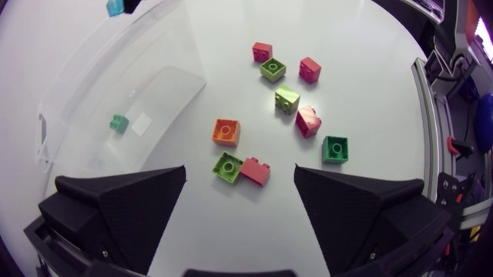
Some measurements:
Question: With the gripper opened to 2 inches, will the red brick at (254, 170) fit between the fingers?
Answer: yes

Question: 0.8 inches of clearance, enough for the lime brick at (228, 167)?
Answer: no

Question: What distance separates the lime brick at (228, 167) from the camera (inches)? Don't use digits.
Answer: nine inches

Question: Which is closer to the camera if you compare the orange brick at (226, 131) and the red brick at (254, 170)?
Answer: the red brick

